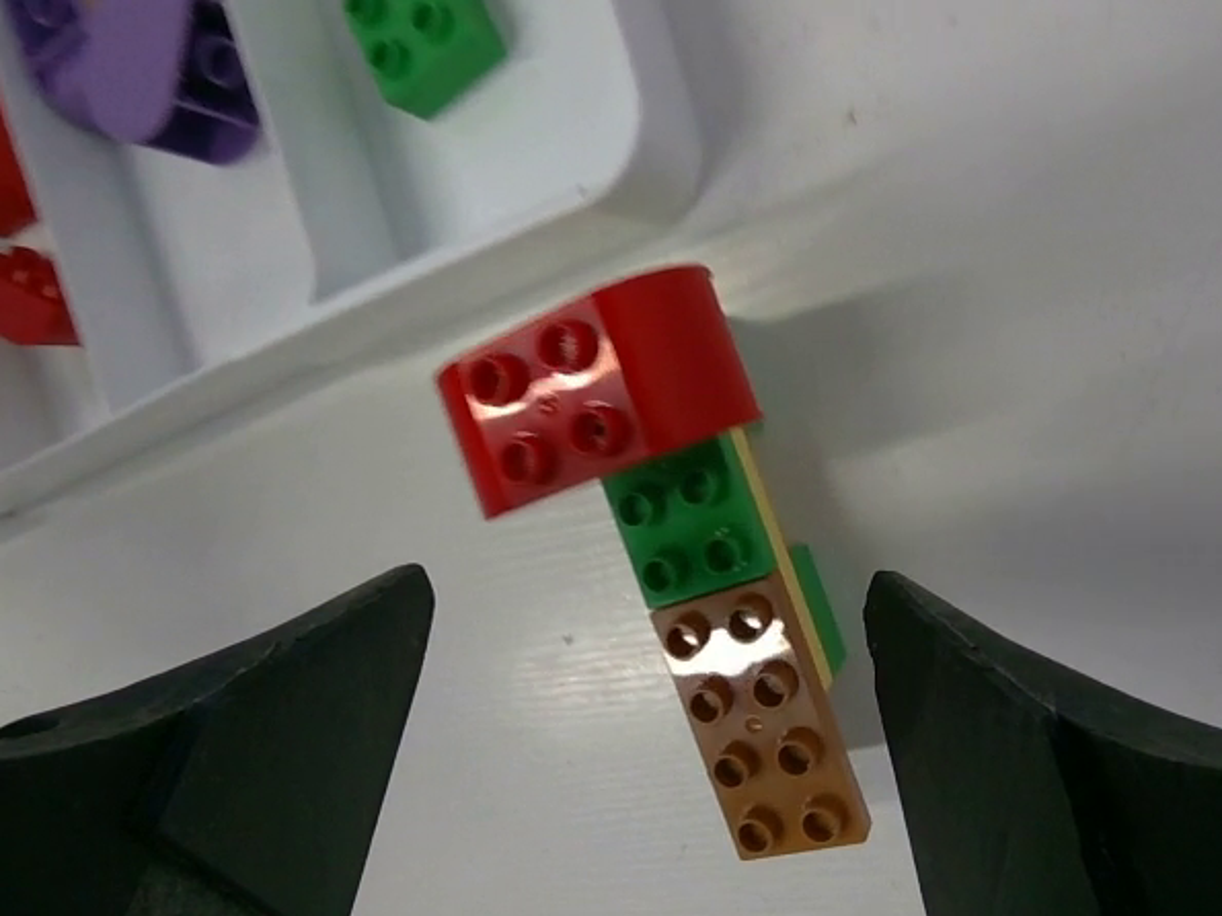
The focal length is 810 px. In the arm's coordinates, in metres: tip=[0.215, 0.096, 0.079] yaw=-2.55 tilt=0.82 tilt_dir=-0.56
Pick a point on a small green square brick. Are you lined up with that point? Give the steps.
Small green square brick: at (426, 50)
Where the gripper would land if it went straight down: (712, 551)
Error right in the picture ~ -0.089 m
Error up in the picture ~ 0.124 m
Picture right, in the arm's axes = (cos(yaw), sin(yaw)) = (cos(-2.55), sin(-2.55)) = (-0.830, -0.558)
Picture up, in the arm's axes = (-sin(yaw), cos(yaw)) = (0.558, -0.830)
Move = error right * picture right + error up * picture up = -0.089 * (-0.830, -0.558) + 0.124 * (0.558, -0.830) = (0.143, -0.053) m
New position = tip + move = (0.215, 0.096) + (0.143, -0.053) = (0.358, 0.043) m
Length of the move = sqrt(0.143**2 + (-0.053)**2) = 0.153 m
Lined up (within 0.02 m)? 0.153 >= 0.02, so no
